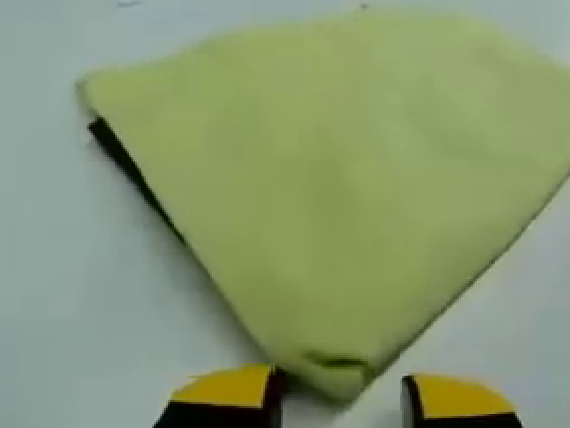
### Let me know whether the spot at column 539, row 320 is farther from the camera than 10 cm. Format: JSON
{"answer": true}

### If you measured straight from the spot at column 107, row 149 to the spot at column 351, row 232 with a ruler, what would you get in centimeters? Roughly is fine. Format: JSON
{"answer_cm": 12}

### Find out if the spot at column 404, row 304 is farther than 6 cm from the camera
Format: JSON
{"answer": true}

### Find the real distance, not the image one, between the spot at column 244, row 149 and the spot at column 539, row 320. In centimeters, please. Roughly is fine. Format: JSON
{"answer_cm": 15}

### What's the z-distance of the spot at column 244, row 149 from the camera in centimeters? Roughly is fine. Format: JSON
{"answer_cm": 19}

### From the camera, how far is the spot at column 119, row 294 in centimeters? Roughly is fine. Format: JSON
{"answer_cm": 14}

